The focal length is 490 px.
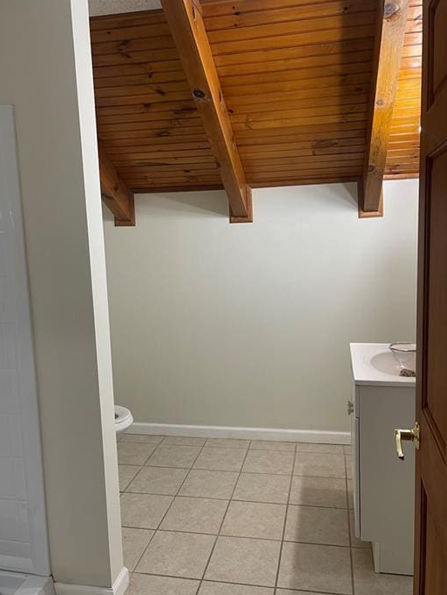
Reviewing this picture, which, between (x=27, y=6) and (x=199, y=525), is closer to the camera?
(x=27, y=6)

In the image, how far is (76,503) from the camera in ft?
6.41

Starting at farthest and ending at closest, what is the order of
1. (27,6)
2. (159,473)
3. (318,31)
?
(159,473)
(318,31)
(27,6)

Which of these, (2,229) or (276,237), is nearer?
(2,229)

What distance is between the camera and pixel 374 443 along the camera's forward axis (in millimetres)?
2038

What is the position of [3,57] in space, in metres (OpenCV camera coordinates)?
(-0.77, -0.84, 1.71)

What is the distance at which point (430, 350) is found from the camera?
1.13m

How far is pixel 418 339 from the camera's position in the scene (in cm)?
125

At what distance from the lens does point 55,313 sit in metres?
1.84

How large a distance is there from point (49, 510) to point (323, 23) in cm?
226

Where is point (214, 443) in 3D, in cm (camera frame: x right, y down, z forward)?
(-6, 102, 345)

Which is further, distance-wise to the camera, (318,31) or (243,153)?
(243,153)

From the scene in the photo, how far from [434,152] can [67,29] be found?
1314mm

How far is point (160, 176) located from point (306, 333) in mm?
1420

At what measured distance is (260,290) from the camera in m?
3.33

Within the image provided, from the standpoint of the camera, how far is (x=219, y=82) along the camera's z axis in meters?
2.27

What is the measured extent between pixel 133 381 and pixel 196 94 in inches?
86.8

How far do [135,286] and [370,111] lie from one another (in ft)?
6.53

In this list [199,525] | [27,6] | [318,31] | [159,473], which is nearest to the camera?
[27,6]

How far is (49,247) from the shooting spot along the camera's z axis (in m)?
1.81

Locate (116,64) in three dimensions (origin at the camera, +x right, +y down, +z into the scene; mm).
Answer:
(-501, -1091, 2267)

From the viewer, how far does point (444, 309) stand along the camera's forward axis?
37.4 inches

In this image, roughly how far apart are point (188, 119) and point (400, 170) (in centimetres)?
133
